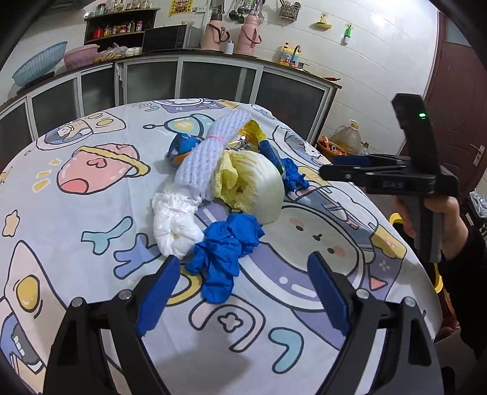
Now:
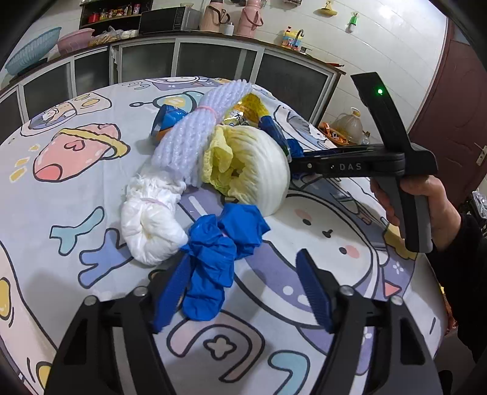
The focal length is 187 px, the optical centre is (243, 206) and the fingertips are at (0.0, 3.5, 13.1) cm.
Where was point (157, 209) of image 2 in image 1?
[182, 216]
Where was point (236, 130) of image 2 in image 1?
[240, 155]
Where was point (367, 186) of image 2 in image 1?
[359, 196]
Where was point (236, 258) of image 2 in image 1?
[240, 255]
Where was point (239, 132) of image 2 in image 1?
[242, 156]
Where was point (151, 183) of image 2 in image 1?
[175, 197]
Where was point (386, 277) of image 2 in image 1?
[372, 273]
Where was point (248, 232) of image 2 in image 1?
[248, 235]
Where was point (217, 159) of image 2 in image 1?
[225, 179]
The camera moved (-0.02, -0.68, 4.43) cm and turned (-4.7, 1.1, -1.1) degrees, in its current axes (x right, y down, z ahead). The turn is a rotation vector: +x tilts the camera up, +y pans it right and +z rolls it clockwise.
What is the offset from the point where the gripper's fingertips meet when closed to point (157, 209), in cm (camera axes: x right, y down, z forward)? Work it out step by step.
In image 1: (182, 216)
Lens distortion: too large to triangulate
Estimated depth: about 11.3 cm
Right of the camera: about -5.6 cm
Down from the camera: about 0.2 cm
From the fingertips = (right, down, depth) - fingertips = (-5.6, 0.2, 11.3) - (0.0, 3.5, 13.1) = (-5.6, -3.3, -1.8) cm
Between the fingers? no
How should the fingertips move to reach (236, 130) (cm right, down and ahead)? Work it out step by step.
In image 1: (240, 155)
Lens distortion: small
Without the rotation = (240, 155) rotated by (4.7, -1.1, 1.1) degrees = (237, 138)
Disparity in y = 138 - 130 = 8 px, too small to triangulate
Estimated depth: about 16.9 cm
Right of the camera: about -0.7 cm
Down from the camera: about -7.3 cm
From the fingertips = (right, down, depth) - fingertips = (-0.7, -7.3, 16.9) - (0.0, 3.5, 13.1) = (-0.7, -10.8, 3.8) cm
Between the fingers? no
